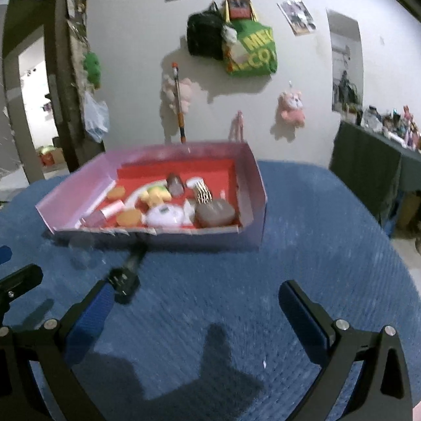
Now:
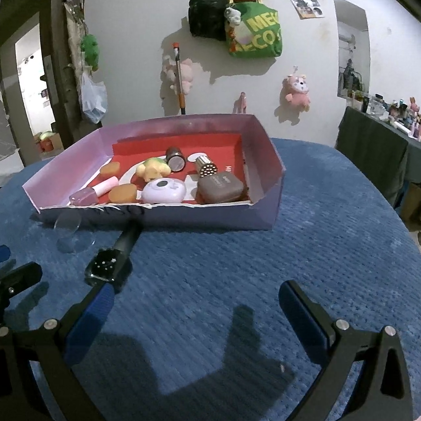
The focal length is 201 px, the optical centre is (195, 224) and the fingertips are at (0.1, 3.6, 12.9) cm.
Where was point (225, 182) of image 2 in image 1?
[219, 209]
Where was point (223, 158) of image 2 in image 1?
[218, 184]
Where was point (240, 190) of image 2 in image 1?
[231, 216]
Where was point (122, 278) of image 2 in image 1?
[131, 292]
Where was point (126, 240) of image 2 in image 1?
[134, 260]
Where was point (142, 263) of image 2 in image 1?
[148, 279]
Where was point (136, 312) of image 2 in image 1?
[144, 319]
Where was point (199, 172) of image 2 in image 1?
[197, 199]
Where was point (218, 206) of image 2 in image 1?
[212, 233]
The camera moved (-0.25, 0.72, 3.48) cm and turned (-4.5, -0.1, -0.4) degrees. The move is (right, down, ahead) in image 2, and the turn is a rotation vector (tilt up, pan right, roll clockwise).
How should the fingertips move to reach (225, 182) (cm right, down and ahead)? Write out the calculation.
Match in image 1: (219, 209)
Lens distortion: too large to triangulate
Depth ≈ 22.6 cm
Right of the camera ≈ 3.4 cm
Down from the camera ≈ -4.9 cm
Offset = (right, down, depth) − fingertips = (3.4, -4.9, 22.6) − (0.1, 3.6, 12.9) = (3.3, -8.5, 9.7) cm
Between the fingers? no
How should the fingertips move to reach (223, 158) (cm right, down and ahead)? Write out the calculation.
Match in image 1: (218, 184)
Lens distortion: small
Without the rotation = (218, 184) rotated by (4.5, 0.1, 0.4) degrees = (219, 167)
Parallax in y = 167 − 158 = 9 px, too small to triangulate
Depth ≈ 31.3 cm
Right of the camera ≈ 4.5 cm
Down from the camera ≈ -10.7 cm
Offset = (right, down, depth) − fingertips = (4.5, -10.7, 31.3) − (0.1, 3.6, 12.9) = (4.4, -14.3, 18.4) cm
Between the fingers? no
